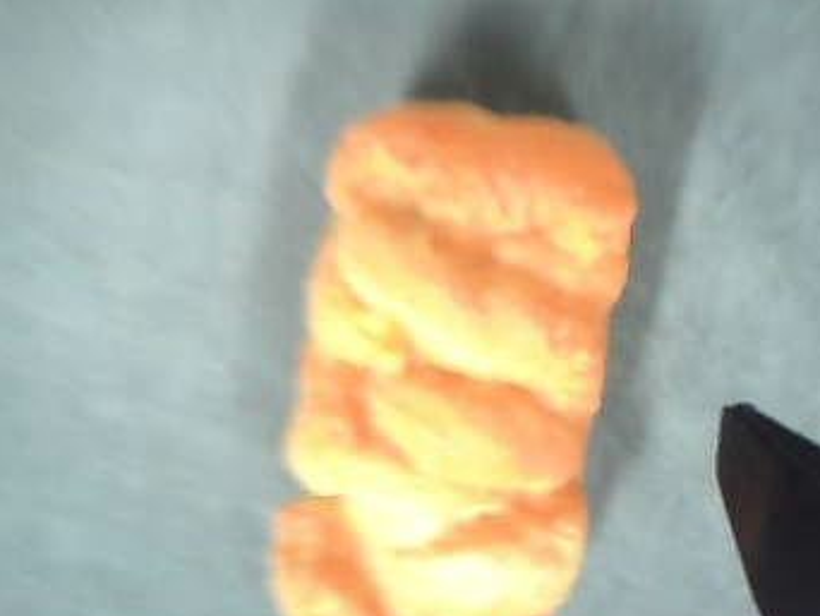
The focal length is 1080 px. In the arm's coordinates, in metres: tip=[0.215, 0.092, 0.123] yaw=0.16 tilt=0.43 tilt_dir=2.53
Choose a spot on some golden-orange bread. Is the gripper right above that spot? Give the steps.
Golden-orange bread: pixel (456, 394)
Spot straight below the gripper: (437, 331)
Error right in the picture ≈ 0.003 m
Error up in the picture ≈ -0.011 m
Picture right, in the arm's axes = (cos(yaw), sin(yaw)) = (cos(0.16), sin(0.16)) = (0.987, 0.159)
Picture up, in the arm's axes = (-sin(yaw), cos(yaw)) = (-0.159, 0.987)
Move = error right * picture right + error up * picture up = 0.003 * (0.987, 0.159) + (-0.011) * (-0.159, 0.987) = (0.005, -0.010) m
New position = tip + move = (0.215, 0.092) + (0.005, -0.010) = (0.220, 0.082) m
Length of the move = sqrt(0.005^2 + (-0.010)^2) = 0.011 m
Lined up (within 0.02 m)? 0.011 < 0.02, so yes
